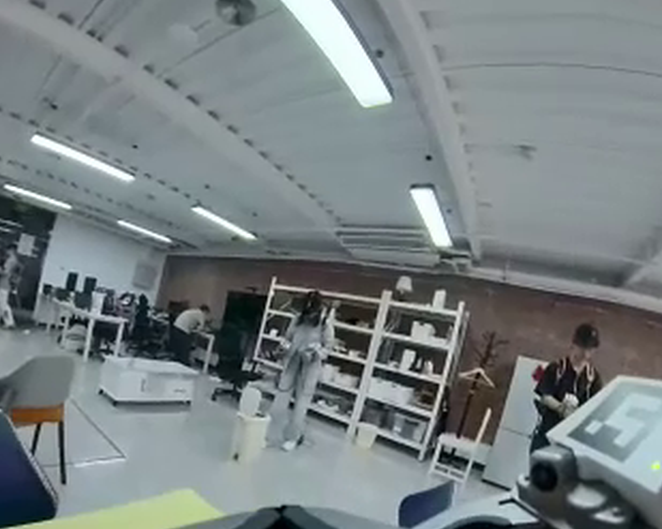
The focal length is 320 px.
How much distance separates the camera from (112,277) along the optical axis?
4587mm

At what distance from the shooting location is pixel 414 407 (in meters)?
3.68

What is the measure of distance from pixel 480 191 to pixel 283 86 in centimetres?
201.8

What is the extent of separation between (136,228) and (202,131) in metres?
2.97

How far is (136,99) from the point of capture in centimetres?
260.4

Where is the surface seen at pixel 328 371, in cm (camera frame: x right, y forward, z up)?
(-0.3, 438.7, -149.1)

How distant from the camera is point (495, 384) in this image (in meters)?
3.73

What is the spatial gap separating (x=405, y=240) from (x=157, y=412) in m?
3.72

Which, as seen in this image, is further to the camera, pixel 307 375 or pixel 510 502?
pixel 307 375

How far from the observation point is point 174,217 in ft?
16.18

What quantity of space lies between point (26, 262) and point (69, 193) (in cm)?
138.5

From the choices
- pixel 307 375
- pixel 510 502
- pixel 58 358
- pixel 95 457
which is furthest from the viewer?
pixel 307 375

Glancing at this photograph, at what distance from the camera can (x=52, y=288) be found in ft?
13.45

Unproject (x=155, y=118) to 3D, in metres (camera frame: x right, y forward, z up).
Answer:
(-1.652, 2.921, 1.530)

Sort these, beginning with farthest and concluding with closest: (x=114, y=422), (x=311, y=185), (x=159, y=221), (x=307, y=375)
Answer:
1. (x=159, y=221)
2. (x=311, y=185)
3. (x=307, y=375)
4. (x=114, y=422)

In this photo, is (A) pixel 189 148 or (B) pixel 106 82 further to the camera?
(A) pixel 189 148

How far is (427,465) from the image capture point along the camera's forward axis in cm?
335.2

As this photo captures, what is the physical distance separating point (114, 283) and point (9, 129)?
2762mm

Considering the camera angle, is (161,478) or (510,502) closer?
(510,502)

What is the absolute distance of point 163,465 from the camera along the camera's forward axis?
1769 millimetres

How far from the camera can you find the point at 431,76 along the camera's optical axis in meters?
1.85

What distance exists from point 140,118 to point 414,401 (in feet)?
14.46

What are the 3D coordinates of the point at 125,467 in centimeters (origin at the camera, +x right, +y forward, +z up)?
(-133.9, 155.5, -129.5)
